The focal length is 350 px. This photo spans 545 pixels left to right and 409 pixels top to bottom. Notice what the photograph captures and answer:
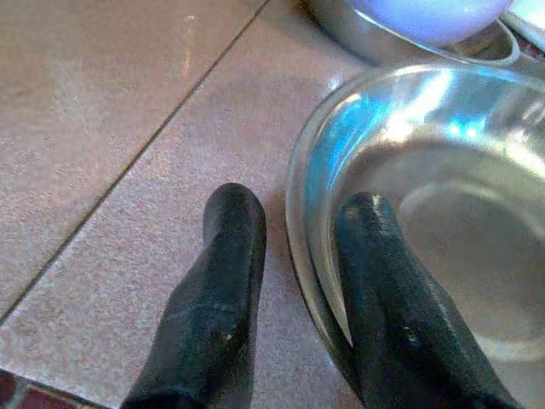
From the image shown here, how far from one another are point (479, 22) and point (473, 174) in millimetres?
102

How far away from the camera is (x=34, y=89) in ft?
0.438

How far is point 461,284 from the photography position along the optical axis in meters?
0.133

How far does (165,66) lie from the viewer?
0.538ft

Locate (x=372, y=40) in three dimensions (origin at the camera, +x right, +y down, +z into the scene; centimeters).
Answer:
(5.9, -9.9, 20.7)

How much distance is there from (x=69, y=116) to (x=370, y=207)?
0.117 meters

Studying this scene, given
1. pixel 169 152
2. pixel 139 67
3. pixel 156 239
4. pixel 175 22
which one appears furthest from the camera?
pixel 175 22

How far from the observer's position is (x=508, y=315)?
12.7 centimetres

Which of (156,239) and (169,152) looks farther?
(169,152)

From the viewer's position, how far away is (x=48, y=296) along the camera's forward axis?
94mm

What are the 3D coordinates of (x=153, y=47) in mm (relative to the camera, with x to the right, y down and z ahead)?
(-60, -78, 170)

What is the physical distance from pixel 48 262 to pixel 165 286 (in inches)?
1.33

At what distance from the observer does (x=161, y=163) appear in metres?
0.131

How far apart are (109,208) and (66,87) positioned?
0.204ft

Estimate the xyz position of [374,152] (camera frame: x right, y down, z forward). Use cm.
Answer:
(4.4, -2.3, 15.2)

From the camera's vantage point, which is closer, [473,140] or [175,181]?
[175,181]

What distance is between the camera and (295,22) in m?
0.225

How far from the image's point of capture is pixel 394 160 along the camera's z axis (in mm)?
156

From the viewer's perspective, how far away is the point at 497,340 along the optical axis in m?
0.120

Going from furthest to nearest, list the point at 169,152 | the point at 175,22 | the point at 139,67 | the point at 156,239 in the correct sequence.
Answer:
the point at 175,22
the point at 139,67
the point at 169,152
the point at 156,239

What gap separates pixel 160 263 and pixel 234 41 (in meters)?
0.140

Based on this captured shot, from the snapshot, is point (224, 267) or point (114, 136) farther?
point (114, 136)

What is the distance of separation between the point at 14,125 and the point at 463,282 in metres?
0.176
